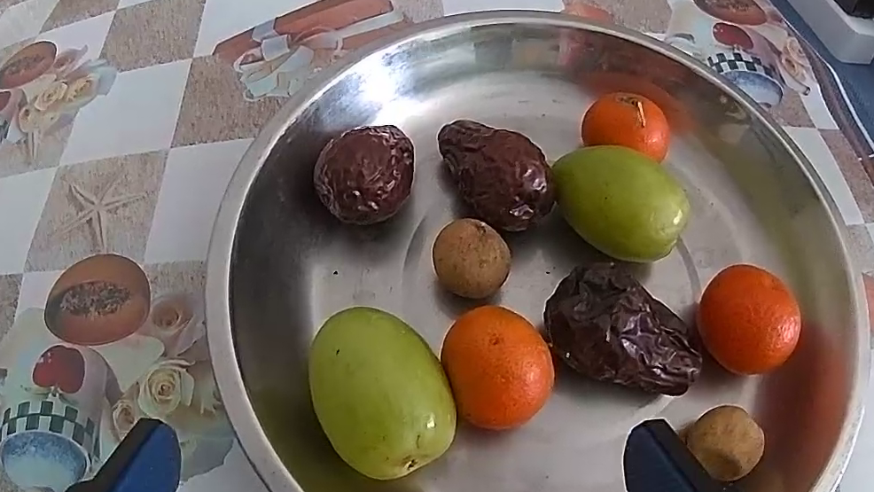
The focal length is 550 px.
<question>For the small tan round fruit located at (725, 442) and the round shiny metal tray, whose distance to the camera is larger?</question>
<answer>round shiny metal tray</answer>
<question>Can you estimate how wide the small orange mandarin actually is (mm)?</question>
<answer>29</answer>
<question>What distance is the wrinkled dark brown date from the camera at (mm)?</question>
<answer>150</answer>
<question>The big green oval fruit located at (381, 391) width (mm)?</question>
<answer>39</answer>
